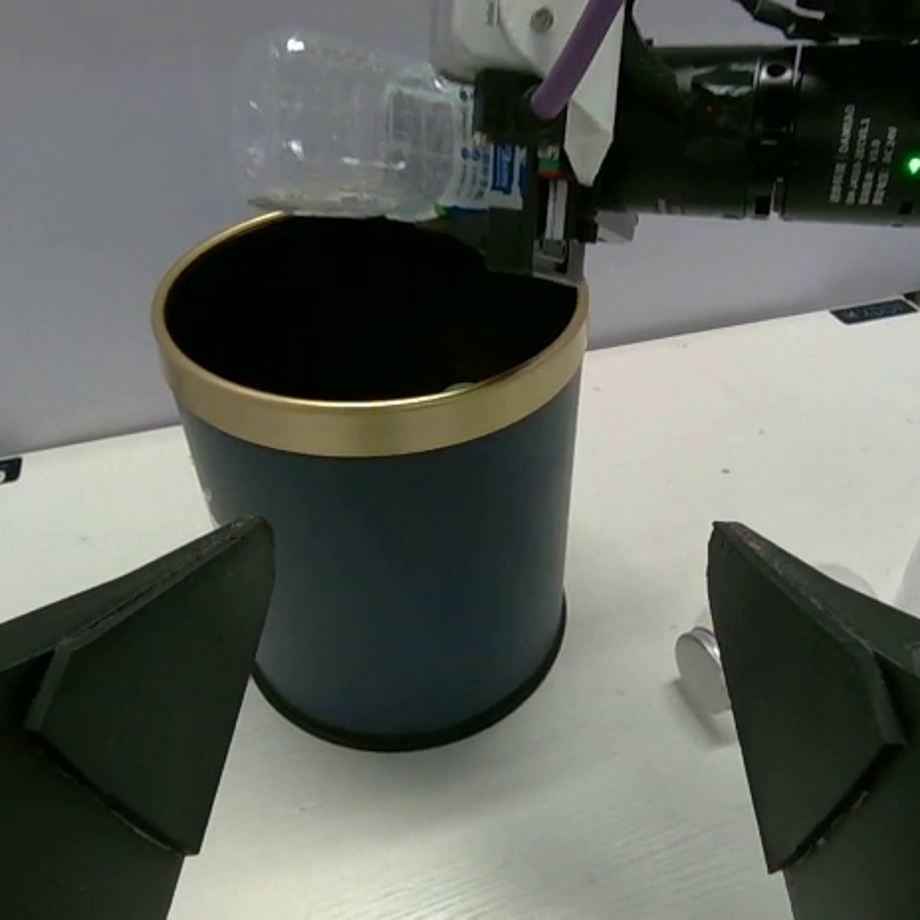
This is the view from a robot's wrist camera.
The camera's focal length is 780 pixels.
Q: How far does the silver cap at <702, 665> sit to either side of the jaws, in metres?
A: 0.122 metres to the right
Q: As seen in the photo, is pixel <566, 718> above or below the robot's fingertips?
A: below
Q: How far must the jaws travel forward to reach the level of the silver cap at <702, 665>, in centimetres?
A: about 12.4 centimetres
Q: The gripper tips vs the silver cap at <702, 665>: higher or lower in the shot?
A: higher
